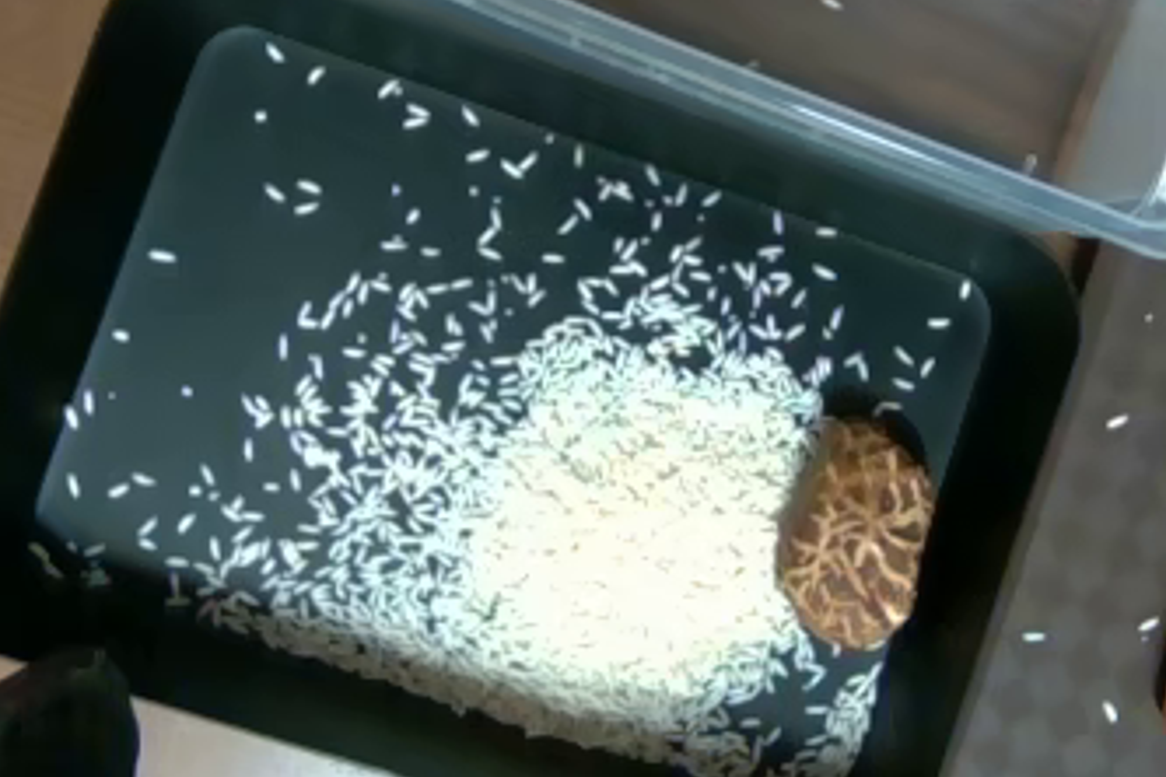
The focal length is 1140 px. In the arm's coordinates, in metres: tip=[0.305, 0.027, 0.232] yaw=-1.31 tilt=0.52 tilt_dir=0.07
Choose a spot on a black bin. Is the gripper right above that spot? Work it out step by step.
Black bin: at (5, 428)
Going straight down, the gripper lands at: (585, 458)
Gap right in the picture ≈ -0.157 m
Gap up in the picture ≈ 0.010 m
Picture right, in the arm's axes = (cos(yaw), sin(yaw)) = (cos(-1.31), sin(-1.31)) = (0.258, -0.966)
Picture up, in the arm's axes = (-sin(yaw), cos(yaw)) = (0.966, 0.258)
Move = gap right × picture right + gap up × picture up = -0.157 × (0.258, -0.966) + 0.010 × (0.966, 0.258) = (-0.031, 0.154) m
New position = tip + move = (0.305, 0.027) + (-0.031, 0.154) = (0.274, 0.181) m
Distance to move = √((-0.031)² + 0.154²) = 0.157 m
Lined up (within 0.02 m)? 0.157 ≥ 0.02, so no
